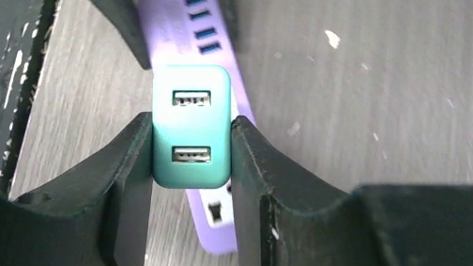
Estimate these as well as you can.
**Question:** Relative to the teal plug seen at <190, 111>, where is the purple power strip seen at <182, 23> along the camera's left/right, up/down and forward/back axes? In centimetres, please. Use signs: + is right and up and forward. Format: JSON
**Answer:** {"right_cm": -0.7, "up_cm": 4.3, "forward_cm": 11.3}

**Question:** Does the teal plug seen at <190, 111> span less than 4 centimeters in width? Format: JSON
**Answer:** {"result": true}

